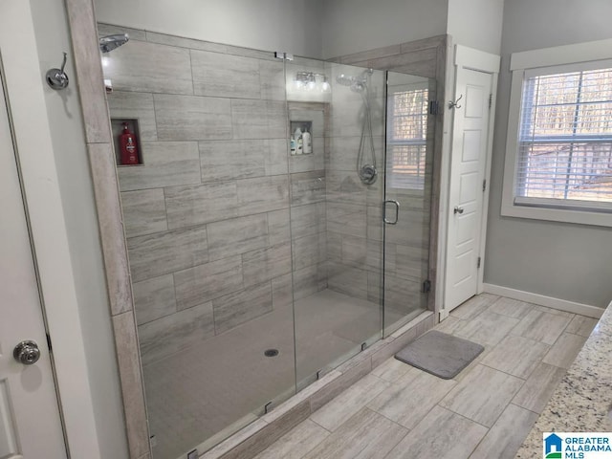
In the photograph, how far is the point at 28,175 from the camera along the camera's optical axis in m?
1.19

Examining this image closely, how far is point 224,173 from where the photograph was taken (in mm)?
3012

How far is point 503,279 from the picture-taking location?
3.86m

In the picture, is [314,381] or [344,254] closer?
[314,381]

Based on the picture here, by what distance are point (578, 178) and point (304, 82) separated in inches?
94.6

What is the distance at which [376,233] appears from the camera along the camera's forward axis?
3.39 metres

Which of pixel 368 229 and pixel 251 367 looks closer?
pixel 251 367

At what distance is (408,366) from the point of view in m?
2.81

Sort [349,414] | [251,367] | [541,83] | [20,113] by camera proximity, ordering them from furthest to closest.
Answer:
[541,83]
[251,367]
[349,414]
[20,113]

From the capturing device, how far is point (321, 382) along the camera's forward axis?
2.46 meters

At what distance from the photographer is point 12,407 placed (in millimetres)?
1264

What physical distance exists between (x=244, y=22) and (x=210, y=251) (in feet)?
5.78

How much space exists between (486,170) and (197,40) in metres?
2.72

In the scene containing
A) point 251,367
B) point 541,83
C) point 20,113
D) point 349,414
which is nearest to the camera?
point 20,113

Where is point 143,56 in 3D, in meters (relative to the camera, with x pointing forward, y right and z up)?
(2.45, -1.01, 1.07)

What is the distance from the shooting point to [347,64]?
11.4 ft

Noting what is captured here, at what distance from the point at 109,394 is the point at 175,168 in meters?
1.62

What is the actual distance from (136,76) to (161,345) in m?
1.82

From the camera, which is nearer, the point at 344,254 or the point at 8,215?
the point at 8,215

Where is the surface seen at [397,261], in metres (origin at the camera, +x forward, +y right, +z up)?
(3.41, 0.79, -0.28)

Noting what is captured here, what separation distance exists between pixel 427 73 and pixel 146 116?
2.12 m

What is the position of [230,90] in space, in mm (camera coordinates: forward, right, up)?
(2939, -558, 1035)

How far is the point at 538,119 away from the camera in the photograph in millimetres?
3400
